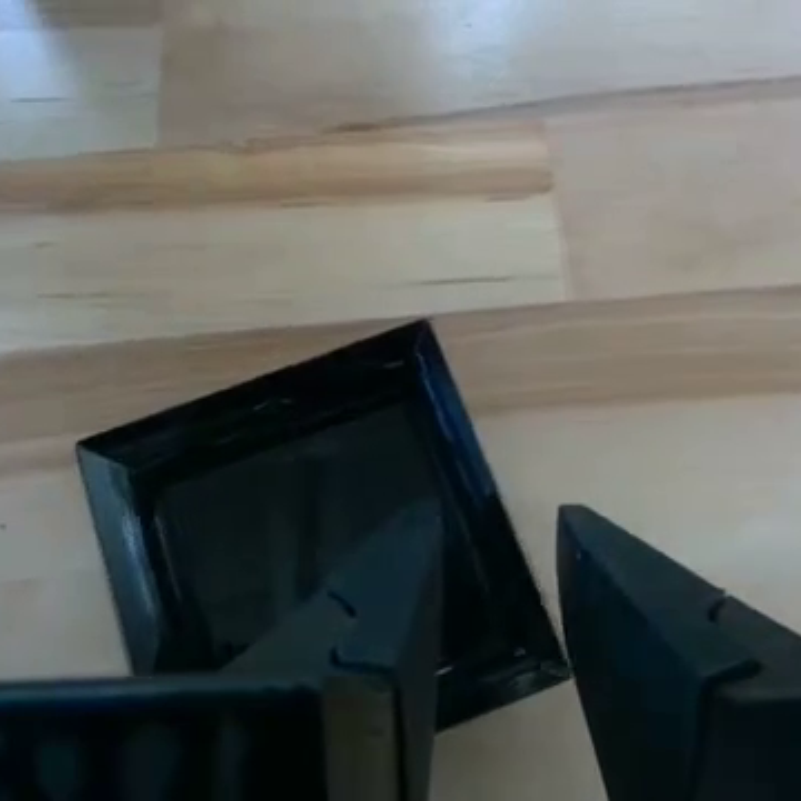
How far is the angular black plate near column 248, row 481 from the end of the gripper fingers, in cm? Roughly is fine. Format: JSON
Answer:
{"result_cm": 5}
